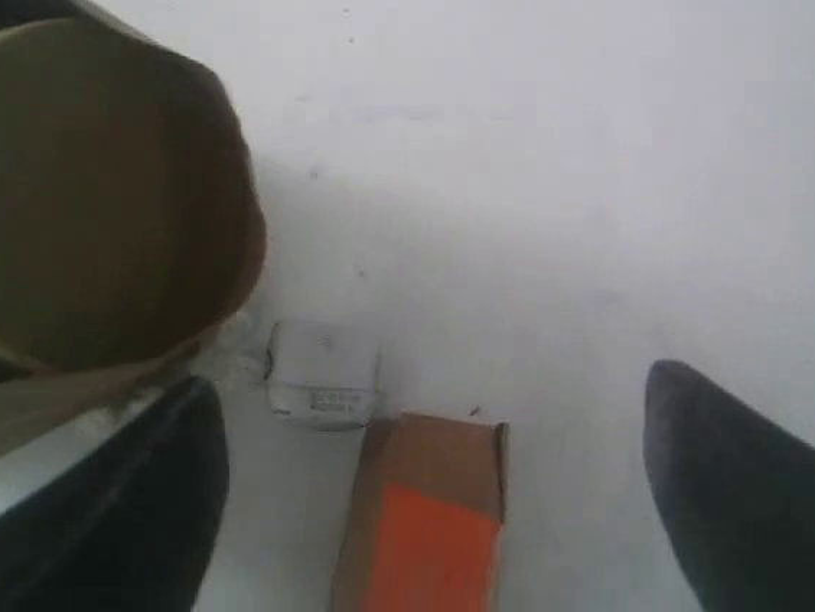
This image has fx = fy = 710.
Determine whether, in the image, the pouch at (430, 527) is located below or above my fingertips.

below

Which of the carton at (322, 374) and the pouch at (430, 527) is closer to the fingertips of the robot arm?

pouch

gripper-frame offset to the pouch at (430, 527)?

0.4 cm to the right; 12.0 cm down; 10.9 cm forward

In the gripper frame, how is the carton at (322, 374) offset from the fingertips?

4.2 cm to the left; 9.0 cm down; 16.6 cm forward

